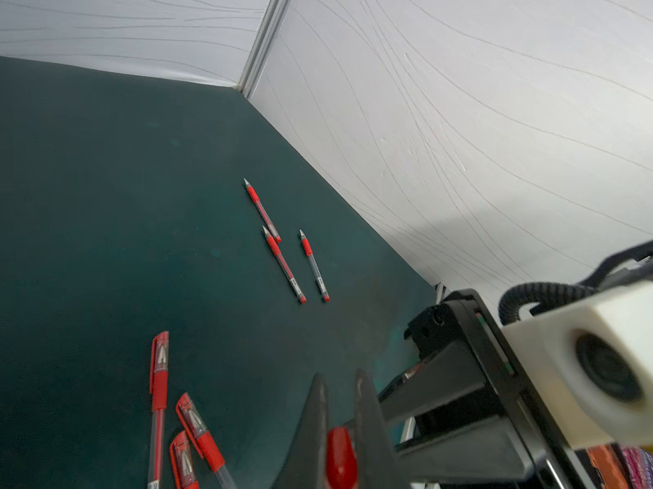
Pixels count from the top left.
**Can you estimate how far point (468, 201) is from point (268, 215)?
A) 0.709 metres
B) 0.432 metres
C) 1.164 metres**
B

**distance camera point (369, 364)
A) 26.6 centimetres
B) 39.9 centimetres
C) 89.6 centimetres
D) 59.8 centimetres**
B

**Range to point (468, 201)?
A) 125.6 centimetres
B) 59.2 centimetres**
B

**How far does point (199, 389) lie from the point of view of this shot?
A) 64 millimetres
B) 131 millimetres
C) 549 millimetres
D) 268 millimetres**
D

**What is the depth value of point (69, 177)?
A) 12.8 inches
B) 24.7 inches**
A

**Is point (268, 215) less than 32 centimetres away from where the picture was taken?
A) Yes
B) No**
B

